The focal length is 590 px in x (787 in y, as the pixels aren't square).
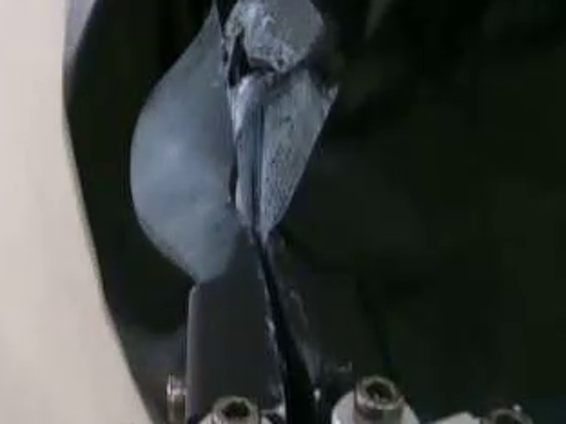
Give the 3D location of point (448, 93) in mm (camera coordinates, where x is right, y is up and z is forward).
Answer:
(66, 36, 255)

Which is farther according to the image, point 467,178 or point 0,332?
point 0,332

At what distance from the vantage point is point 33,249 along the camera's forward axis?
43.6 cm

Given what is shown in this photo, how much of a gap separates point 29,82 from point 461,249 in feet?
0.946

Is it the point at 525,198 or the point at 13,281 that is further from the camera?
the point at 13,281

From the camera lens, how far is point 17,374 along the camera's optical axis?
493mm

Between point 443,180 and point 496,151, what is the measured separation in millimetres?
22

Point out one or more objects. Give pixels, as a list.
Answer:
- bag (234, 169)

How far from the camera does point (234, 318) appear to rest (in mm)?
111

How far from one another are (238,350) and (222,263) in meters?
0.024

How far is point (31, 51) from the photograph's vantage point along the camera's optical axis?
377mm

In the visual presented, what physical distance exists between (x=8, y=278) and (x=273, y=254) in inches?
15.82

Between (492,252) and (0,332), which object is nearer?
(492,252)

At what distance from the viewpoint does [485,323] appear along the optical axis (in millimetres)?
253

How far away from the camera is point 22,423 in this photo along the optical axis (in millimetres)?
513

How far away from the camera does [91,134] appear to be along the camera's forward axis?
0.275 metres

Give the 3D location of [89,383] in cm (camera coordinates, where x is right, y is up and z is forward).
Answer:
(-15.7, -10.4, 45.7)

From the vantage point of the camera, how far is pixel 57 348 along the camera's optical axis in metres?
0.461
